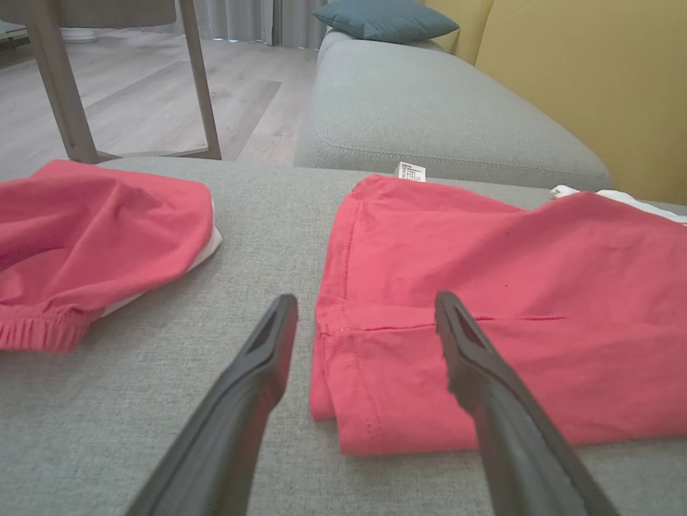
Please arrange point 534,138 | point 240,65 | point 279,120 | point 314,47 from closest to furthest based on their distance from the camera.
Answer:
point 534,138, point 279,120, point 240,65, point 314,47

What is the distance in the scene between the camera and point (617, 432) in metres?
0.148

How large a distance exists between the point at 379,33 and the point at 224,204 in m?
1.407

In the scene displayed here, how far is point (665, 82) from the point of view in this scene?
54.2 cm

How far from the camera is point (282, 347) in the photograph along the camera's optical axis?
0.282 feet

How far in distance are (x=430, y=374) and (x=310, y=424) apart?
0.060 metres

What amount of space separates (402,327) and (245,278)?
0.108 metres

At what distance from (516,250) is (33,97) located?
2.156 meters

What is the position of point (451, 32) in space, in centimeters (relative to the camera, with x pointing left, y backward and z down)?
(-51.6, -165.4, -107.3)

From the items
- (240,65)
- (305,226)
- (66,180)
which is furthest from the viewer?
(240,65)

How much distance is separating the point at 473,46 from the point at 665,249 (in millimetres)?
1483

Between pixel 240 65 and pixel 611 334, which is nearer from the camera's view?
pixel 611 334

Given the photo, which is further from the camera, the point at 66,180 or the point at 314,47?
the point at 314,47

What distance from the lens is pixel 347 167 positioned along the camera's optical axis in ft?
1.807

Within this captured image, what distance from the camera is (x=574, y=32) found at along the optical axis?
2.624 feet

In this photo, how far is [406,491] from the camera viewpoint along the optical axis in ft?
0.448

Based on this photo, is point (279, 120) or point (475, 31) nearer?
point (475, 31)

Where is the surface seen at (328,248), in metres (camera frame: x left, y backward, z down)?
(0.011, -0.247, -0.007)

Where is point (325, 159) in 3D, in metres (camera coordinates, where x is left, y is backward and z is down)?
(0.028, -0.560, -0.155)

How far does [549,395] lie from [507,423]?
11.8 cm

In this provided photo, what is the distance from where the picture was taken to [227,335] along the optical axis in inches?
7.51

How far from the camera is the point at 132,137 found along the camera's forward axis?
133.9 centimetres

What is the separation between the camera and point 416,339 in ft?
0.561
